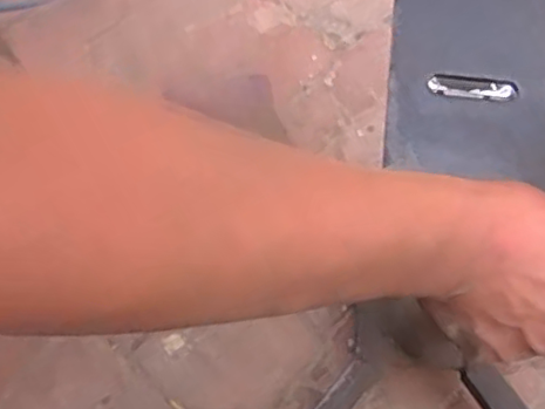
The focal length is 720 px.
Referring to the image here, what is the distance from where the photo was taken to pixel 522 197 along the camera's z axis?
36.2 cm

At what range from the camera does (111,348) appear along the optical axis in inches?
46.62

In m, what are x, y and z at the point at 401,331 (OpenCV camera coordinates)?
(0.183, 0.176, 1.023)

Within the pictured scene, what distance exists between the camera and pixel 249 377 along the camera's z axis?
1211mm

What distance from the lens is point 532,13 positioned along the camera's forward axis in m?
0.479

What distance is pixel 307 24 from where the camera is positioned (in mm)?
1484

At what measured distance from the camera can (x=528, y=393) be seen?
4.167 feet

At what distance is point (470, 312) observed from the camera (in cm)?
37.7

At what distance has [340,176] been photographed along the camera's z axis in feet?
0.965

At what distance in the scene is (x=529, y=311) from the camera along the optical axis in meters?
0.370

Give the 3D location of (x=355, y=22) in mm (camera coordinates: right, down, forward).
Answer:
(180, -390, 1516)

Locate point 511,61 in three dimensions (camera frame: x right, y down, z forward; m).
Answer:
(0.158, -0.094, 0.463)
